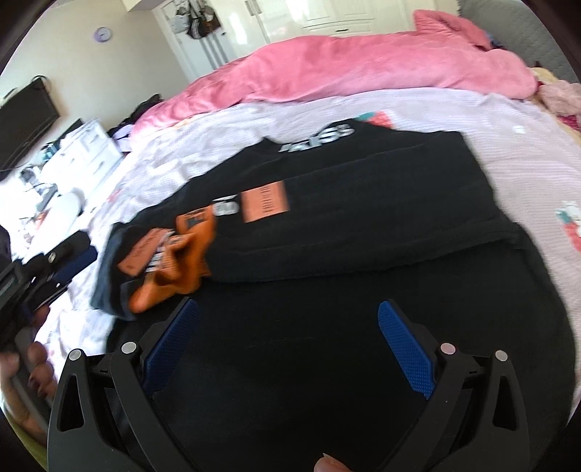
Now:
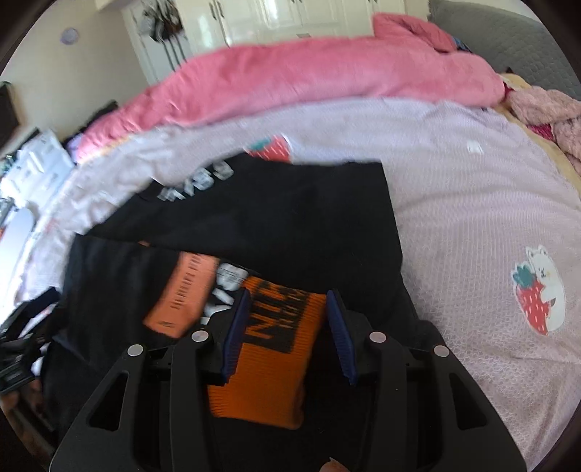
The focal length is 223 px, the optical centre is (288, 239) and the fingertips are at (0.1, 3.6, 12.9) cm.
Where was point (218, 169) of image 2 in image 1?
[340, 127]
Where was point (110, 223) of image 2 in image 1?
[218, 174]
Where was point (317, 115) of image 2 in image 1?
[400, 99]
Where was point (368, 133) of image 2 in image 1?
[443, 113]
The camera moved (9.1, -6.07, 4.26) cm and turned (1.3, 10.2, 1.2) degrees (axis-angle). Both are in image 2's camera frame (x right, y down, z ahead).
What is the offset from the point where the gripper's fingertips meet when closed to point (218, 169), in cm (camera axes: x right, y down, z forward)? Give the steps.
In image 1: (340, 127)
Lens distortion: too large to triangulate
Depth ≈ 23.0 cm
Right of the camera ≈ -7.8 cm
Down from the camera ≈ -7.8 cm
From the fingertips = (right, down, depth) - fingertips = (-7.8, -7.8, 23.0) - (0.1, 3.6, 12.9) = (-7.9, -11.4, 10.1) cm
Would closing now pinch that exact spot? no
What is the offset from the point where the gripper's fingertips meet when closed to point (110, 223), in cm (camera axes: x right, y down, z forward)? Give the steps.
In image 1: (218, 174)
Lens distortion: too large to triangulate
Depth ≈ 22.5 cm
Right of the camera ≈ -23.6 cm
Down from the camera ≈ -2.0 cm
From the fingertips = (right, down, depth) - fingertips = (-23.6, -2.0, 22.5) - (0.1, 3.6, 12.9) = (-23.7, -5.6, 9.6) cm
Would closing now pinch that exact spot? no
